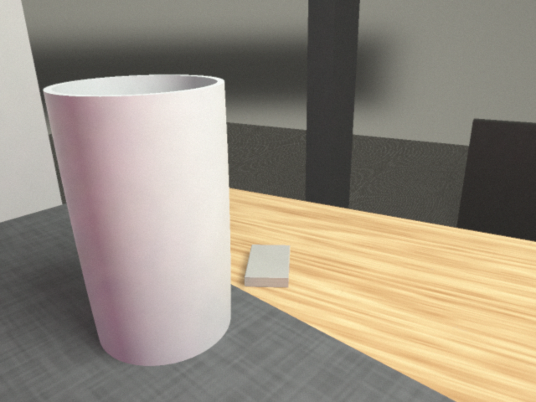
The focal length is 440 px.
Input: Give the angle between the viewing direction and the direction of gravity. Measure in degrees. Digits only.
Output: 68
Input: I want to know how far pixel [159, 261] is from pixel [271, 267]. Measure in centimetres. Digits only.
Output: 14.6
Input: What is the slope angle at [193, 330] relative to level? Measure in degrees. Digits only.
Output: 87
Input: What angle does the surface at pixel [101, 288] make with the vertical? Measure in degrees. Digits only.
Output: 2
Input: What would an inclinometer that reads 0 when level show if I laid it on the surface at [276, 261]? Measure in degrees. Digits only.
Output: 0
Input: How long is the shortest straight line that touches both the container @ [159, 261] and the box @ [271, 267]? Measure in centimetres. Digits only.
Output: 2.4
